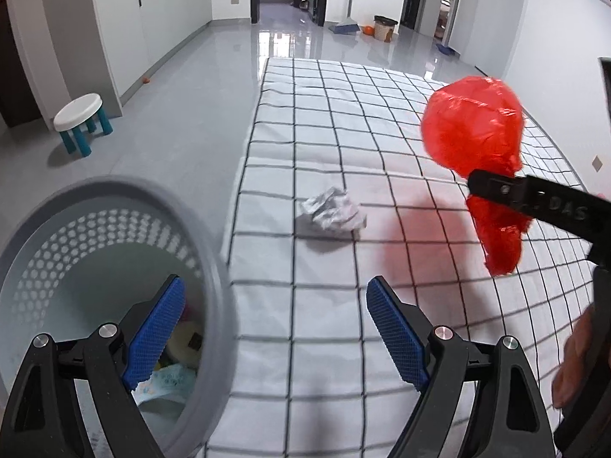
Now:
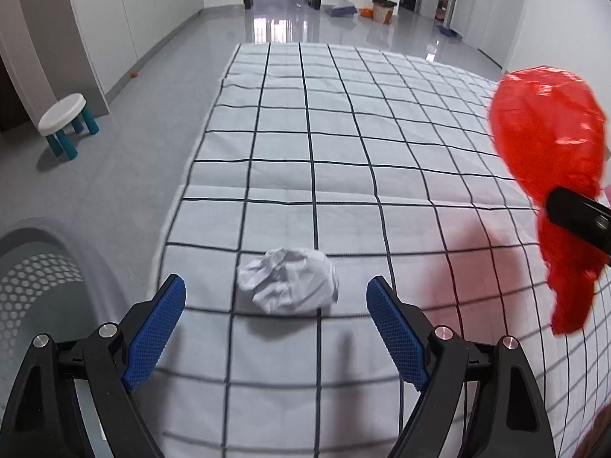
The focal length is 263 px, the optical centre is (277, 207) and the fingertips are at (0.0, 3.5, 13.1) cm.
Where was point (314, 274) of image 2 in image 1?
[352, 205]
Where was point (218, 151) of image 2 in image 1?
[267, 135]
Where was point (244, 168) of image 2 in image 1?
[290, 147]
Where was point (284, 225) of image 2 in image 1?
[324, 183]
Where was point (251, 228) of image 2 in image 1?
[301, 184]
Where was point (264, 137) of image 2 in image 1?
[301, 128]
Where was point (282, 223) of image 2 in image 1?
[322, 181]
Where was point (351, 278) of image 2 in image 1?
[372, 218]
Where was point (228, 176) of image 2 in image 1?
[278, 151]
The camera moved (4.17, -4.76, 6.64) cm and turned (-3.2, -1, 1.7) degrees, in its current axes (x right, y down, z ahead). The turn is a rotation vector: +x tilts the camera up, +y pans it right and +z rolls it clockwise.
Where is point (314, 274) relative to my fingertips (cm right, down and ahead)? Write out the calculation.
Same point in image 1: (352, 205)
Lens distortion: small
Without the rotation = (352, 205) rotated by (3.2, 1, -1.7) degrees = (357, 188)
Shift in y = 188 - 274 = -86 px
Pixels from centre = 188 - 207 = -19 px
Depth = (focal length * move down - pixels from centre * move ahead) / shift = (263 * (-4.76) - (-19) * 6.64) / (-86) = (-1251.88 - (-126.16)) / (-86) = -1125.72 / (-86) = 13.1 cm
Right of the camera = (x - centre x) * depth / focal length = (314 - 277) * 13.1 / 263 = 1.8 cm
Down from the camera = (y - centre y) * depth / focal length = (274 - 207) * 13.1 / 263 = 3.3 cm
Offset = (right, down, depth) - fingertips = (1.8, 3.3, 13.1) - (0.0, 3.5, 13.1) = (1.8, -0.2, 0.0) cm
Between the fingers? yes
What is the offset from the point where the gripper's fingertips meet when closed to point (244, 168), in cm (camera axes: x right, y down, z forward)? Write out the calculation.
Same point in image 1: (290, 147)
Lens distortion: small
Without the rotation = (290, 147) rotated by (3.2, 1, -1.7) degrees = (293, 131)
Shift in x = 293 - 244 = 49 px
Pixels from centre = 293 - 277 = 16 px
Depth = (focal length * move right - pixels from centre * move ahead) / shift = (263 * 4.17 - 16 * 6.64) / 49 = (1096.71 - 106.24) / 49 = 990.47 / 49 = 20.2 cm
Right of the camera = (x - centre x) * depth / focal length = (244 - 277) * 20.2 / 263 = -2.5 cm
Down from the camera = (y - centre y) * depth / focal length = (168 - 207) * 20.2 / 263 = -3.0 cm
Offset = (right, down, depth) - fingertips = (-2.5, -3.0, 20.2) - (0.0, 3.5, 13.1) = (-2.5, -6.5, 7.1) cm
Between the fingers? no
